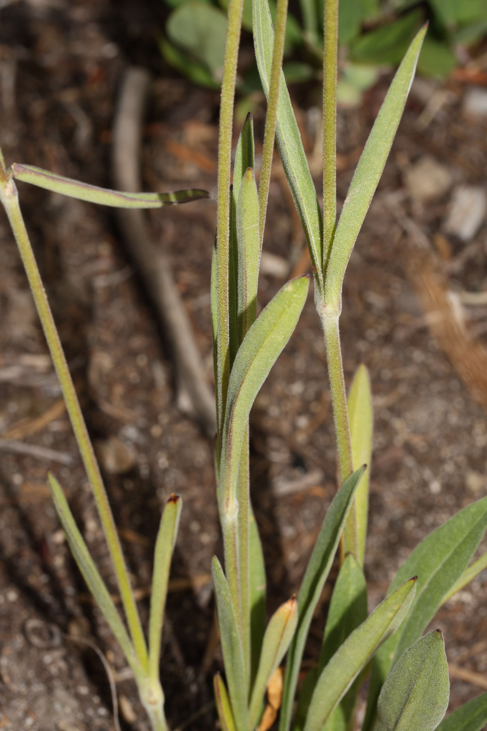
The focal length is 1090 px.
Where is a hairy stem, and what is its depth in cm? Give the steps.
Location: (337, 395)
Edges: (328, 314), (346, 478)
Size in the image = √((346 − 328)² + (478 − 314)²) = 165 px
Real size ≈ 3.0 cm
Depth = focal length × real size / size in the image = 1090 × 3.0 / 165 = 19.8 cm
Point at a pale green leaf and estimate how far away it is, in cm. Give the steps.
Location: (368, 173)
Edges: (326, 305), (425, 26)
Size in the image = √((425 − 326)² + (305 − 26)²) = 296 px
Real size ≈ 5.1 cm
Depth = focal length × real size / size in the image = 1090 × 5.1 / 296 = 18.8 cm
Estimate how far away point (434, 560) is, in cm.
22.6
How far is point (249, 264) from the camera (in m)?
0.194
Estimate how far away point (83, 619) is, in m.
0.296
